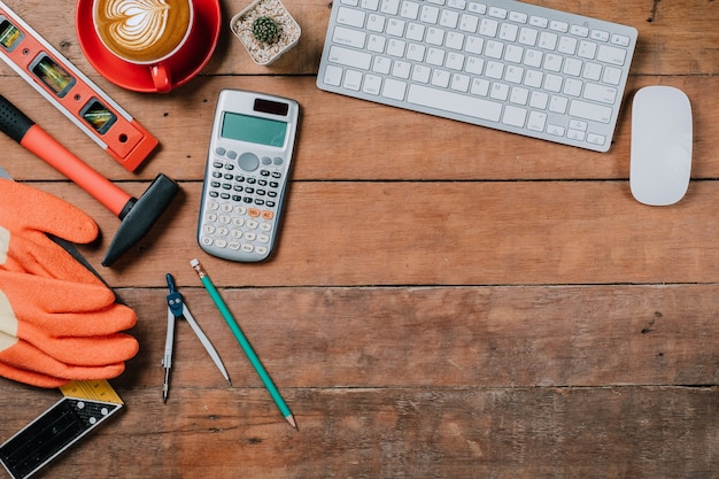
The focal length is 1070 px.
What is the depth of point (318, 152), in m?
1.021
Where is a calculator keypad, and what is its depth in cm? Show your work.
Position in the image: (241, 205)
Opposite edges: (233, 257), (248, 153)
Apparent size = √((248 - 233)² + (257 - 153)²) = 105 px
True size ≈ 9.9 cm
Depth = focal length · true size / apparent size = 1070 · 9.9 / 105 = 100.9 cm
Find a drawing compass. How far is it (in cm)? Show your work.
Position in the image: (169, 342)
Opposite edges: (167, 400), (169, 273)
Apparent size = √((169 - 167)² + (400 - 273)²) = 127 px
True size ≈ 12.0 cm
Depth = focal length · true size / apparent size = 1070 · 12.0 / 127 = 101.1 cm
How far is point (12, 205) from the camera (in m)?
0.996
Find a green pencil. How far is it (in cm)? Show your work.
Position in the image: (244, 341)
Opposite edges: (193, 260), (295, 429)
Apparent size = √((295 - 193)² + (429 - 260)²) = 197 px
True size ≈ 18.8 cm
Depth = focal length · true size / apparent size = 1070 · 18.8 / 197 = 102.1 cm
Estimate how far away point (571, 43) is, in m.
1.005
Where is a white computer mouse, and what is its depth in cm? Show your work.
Position in the image: (660, 145)
Opposite edges: (658, 205), (662, 86)
Apparent size = √((662 - 658)² + (205 - 86)²) = 119 px
True size ≈ 11.1 cm
Depth = focal length · true size / apparent size = 1070 · 11.1 / 119 = 99.8 cm
